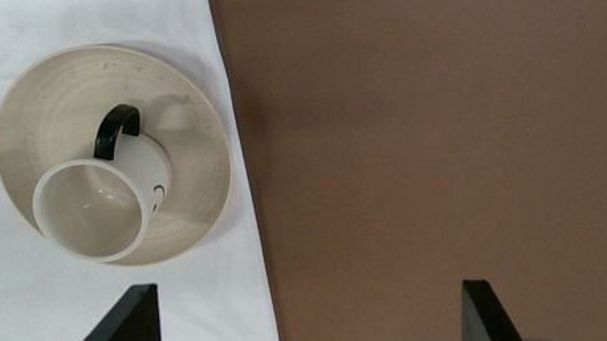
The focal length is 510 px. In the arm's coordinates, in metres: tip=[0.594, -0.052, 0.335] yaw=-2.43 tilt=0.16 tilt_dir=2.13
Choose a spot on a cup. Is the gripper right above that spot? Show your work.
Cup: at (96, 202)
Where the gripper would land: (338, 69)
Gap right in the image ≈ -0.242 m
Gap up in the image ≈ -0.125 m
Image right, in the arm's axes = (cos(yaw), sin(yaw)) = (cos(-2.43), sin(-2.43)) = (-0.757, -0.653)
Image up, in the arm's axes = (-sin(yaw), cos(yaw)) = (0.653, -0.757)
Move = gap right * image right + gap up * image up = -0.242 * (-0.757, -0.653) + (-0.125) * (0.653, -0.757) = (0.102, 0.253) m
New position = tip + move = (0.594, -0.052) + (0.102, 0.253) = (0.696, 0.201) m
Length of the move = sqrt(0.102^2 + 0.253^2) = 0.273 m
Lined up (within 0.02 m)? 0.273 >= 0.02, so no
